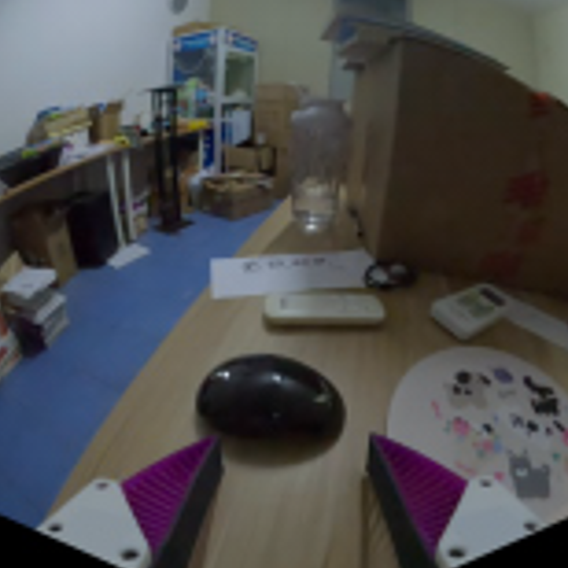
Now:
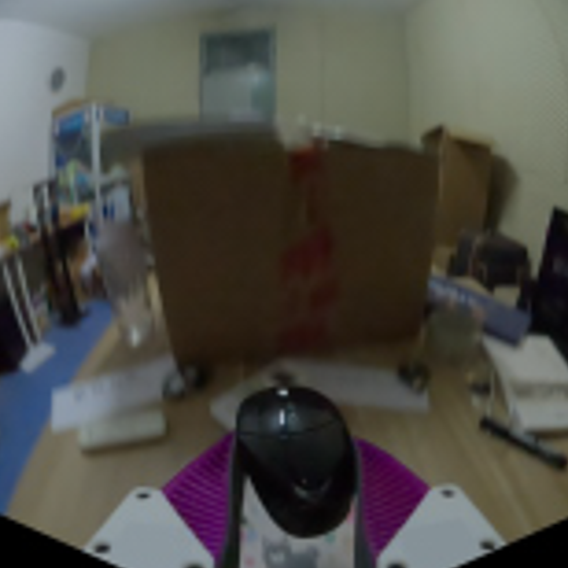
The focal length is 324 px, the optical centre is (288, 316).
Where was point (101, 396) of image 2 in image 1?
[283, 271]
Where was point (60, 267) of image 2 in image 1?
[170, 173]
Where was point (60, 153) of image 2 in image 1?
[180, 68]
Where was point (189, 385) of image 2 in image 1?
[397, 281]
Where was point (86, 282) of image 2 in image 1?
[193, 193]
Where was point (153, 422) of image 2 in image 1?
[370, 305]
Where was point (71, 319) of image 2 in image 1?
[172, 225]
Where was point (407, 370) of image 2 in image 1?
out of view
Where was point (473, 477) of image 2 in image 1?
out of view
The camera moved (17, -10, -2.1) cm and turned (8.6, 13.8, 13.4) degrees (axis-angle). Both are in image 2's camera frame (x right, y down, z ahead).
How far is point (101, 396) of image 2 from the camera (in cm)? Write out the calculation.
Same point in image 1: (283, 271)
Lens distortion: too large to triangulate
Depth by eye: about 41.0 cm
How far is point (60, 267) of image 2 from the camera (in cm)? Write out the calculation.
Same point in image 1: (170, 173)
Lens distortion: too large to triangulate
Depth by eye: about 210.6 cm
